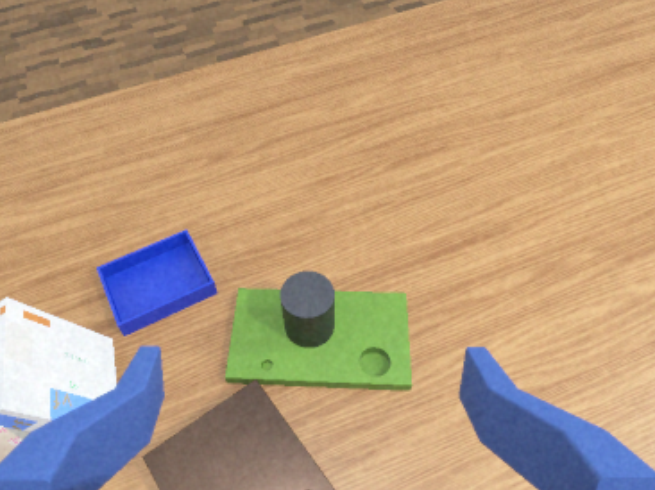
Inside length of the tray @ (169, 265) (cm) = 8
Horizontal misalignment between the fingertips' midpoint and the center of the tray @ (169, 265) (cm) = 24
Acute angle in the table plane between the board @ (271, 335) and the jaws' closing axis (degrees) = 4
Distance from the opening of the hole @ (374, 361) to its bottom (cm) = 1
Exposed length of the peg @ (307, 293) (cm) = 5
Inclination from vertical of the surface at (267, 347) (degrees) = 90
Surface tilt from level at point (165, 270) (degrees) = 0
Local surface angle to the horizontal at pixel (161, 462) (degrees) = 0
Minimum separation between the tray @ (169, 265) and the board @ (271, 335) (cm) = 2
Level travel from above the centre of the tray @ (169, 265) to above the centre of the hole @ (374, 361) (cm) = 20
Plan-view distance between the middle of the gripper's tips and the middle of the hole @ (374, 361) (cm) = 12
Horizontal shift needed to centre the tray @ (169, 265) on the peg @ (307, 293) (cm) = 14
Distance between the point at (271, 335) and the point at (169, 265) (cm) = 12
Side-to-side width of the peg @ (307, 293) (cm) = 4
